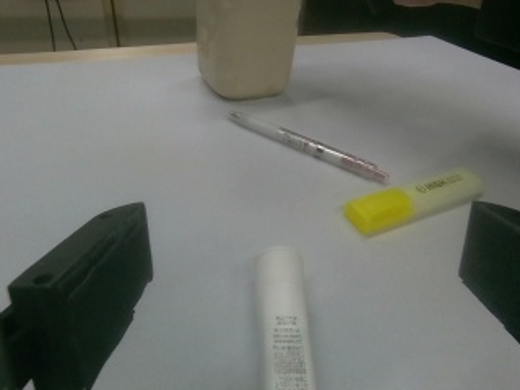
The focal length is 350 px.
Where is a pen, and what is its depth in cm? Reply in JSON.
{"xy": [303, 143], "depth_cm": 28.6}
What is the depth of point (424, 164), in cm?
29.8
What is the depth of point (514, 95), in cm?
46.2
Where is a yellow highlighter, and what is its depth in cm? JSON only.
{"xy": [382, 210], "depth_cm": 22.4}
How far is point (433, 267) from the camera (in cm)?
20.9
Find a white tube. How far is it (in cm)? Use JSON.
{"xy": [290, 369], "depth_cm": 13.1}
